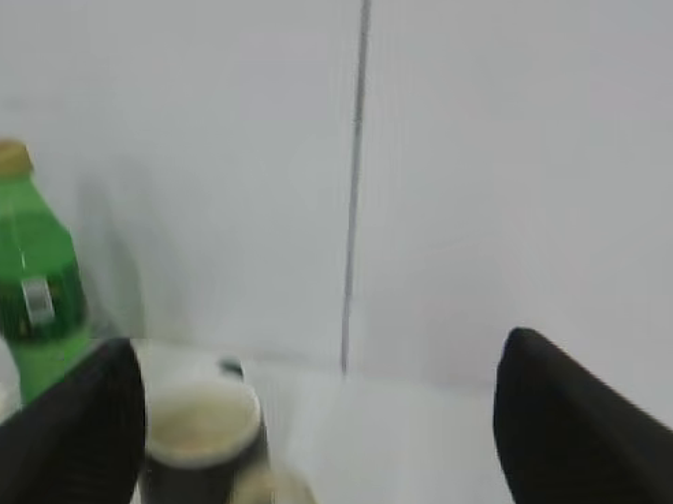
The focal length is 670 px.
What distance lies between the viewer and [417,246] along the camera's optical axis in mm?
514

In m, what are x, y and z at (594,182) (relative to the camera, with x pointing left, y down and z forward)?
(-0.175, -0.047, 0.458)

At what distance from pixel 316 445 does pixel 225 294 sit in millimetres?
151

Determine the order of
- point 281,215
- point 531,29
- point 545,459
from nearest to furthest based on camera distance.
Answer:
point 545,459 → point 531,29 → point 281,215

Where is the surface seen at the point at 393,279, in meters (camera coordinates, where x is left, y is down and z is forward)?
(-0.045, 0.022, 0.535)

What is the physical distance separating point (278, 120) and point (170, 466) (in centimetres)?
24.5

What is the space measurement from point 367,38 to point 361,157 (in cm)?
8.4

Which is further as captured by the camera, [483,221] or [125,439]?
[483,221]

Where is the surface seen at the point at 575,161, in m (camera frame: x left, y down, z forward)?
(-0.160, -0.061, 0.454)

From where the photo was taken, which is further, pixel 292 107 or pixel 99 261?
pixel 99 261

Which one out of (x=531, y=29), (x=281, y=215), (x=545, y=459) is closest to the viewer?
(x=545, y=459)

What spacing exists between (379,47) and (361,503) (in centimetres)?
31.8

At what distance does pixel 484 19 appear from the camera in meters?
0.42

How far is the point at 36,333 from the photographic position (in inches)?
18.23

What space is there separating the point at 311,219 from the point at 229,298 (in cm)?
11.6

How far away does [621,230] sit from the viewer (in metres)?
0.47

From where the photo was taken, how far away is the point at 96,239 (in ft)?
1.90

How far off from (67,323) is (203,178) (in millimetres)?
146

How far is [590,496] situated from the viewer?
0.09 meters

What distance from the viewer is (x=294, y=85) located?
18.39 inches

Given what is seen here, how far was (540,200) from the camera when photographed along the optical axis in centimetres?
47.3

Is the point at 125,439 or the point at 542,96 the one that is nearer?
the point at 125,439

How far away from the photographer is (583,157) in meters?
0.45
